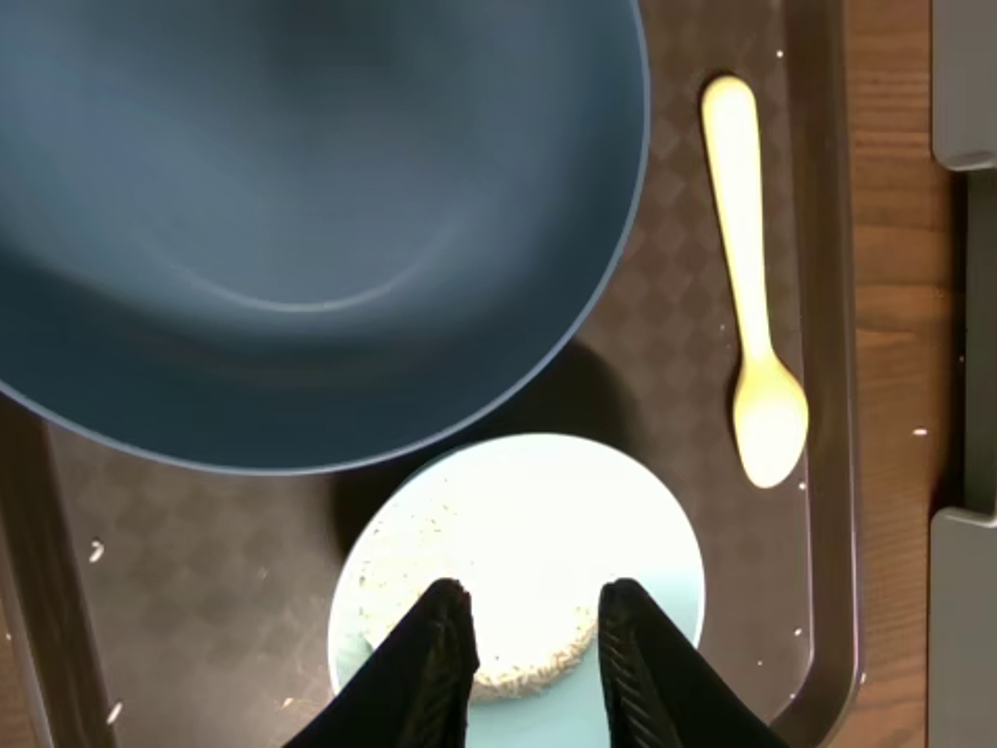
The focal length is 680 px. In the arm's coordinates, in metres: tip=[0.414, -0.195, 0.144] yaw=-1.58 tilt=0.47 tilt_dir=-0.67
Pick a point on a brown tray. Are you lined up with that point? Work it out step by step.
Brown tray: at (175, 630)
Going straight down, the gripper lands at: (398, 431)
Offset right in the image ≈ -0.074 m
Offset up in the image ≈ -0.066 m
Image right, in the arm's axes = (cos(yaw), sin(yaw)) = (cos(-1.58), sin(-1.58)) = (-0.009, -1.000)
Image up, in the arm's axes = (-sin(yaw), cos(yaw)) = (1.000, -0.009)
Move = offset right × image right + offset up × image up = -0.074 × (-0.009, -1.000) + (-0.066) × (1.000, -0.009) = (-0.065, 0.075) m
Goal = tip + move = (0.414, -0.195) + (-0.065, 0.075) = (0.349, -0.120) m
Length of the move = √((-0.065)² + 0.075²) = 0.099 m
Lined up (within 0.02 m)? 0.099 ≥ 0.02, so no
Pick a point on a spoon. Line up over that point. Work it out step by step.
Spoon: at (769, 412)
Going straight down, the gripper lands at: (398, 431)
Offset right in the image ≈ 0.145 m
Offset up in the image ≈ 0.003 m
Image right, in the arm's axes = (cos(yaw), sin(yaw)) = (cos(-1.58), sin(-1.58)) = (-0.009, -1.000)
Image up, in the arm's axes = (-sin(yaw), cos(yaw)) = (1.000, -0.009)
Move = offset right × image right + offset up × image up = 0.145 × (-0.009, -1.000) + 0.003 × (1.000, -0.009) = (0.002, -0.145) m
Goal = tip + move = (0.414, -0.195) + (0.002, -0.145) = (0.416, -0.340) m
Length of the move = √(0.002² + (-0.145)²) = 0.145 m
Already lined up (within 0.02 m)? 0.145 ≥ 0.02, so no
